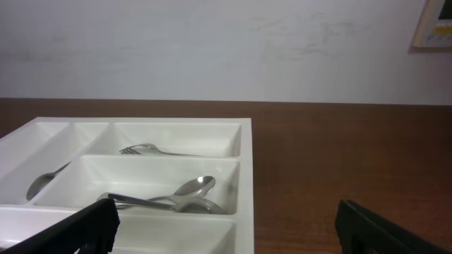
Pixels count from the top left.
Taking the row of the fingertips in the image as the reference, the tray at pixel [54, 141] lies above it.
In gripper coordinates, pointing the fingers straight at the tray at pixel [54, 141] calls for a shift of 11.7 inches left and 4.6 inches down.
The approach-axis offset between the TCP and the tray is 10.8 inches.
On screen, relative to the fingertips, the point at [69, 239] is lower.
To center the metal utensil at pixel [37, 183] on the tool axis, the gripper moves 11.2 inches left and 5.9 inches down.
